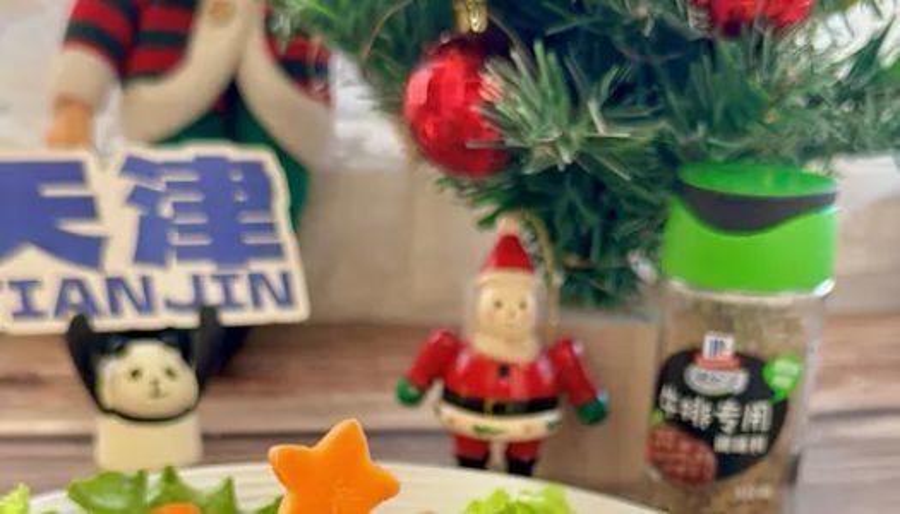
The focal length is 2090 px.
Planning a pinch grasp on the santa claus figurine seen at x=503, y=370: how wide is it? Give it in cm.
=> 5.2 cm
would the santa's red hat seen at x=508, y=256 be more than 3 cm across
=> No
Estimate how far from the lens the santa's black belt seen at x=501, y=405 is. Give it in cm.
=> 57.6 cm
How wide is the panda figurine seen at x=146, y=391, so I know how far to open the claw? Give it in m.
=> 0.037 m
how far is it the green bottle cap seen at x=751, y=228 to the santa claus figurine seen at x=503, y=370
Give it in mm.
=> 85 mm
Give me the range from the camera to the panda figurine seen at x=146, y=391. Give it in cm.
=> 55.7 cm
